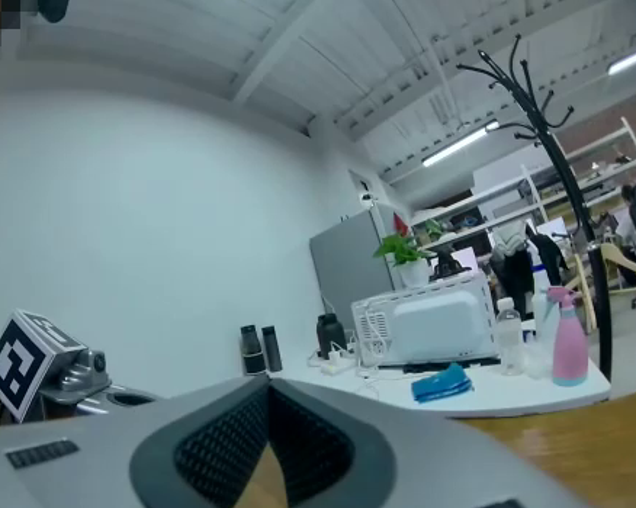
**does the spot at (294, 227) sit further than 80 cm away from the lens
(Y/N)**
Y

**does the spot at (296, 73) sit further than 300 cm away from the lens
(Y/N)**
N

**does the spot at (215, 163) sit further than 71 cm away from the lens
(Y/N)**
Y

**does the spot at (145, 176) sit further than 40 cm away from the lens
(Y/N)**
Y

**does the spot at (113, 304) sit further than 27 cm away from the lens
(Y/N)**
Y

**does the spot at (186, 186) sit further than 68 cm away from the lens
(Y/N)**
Y

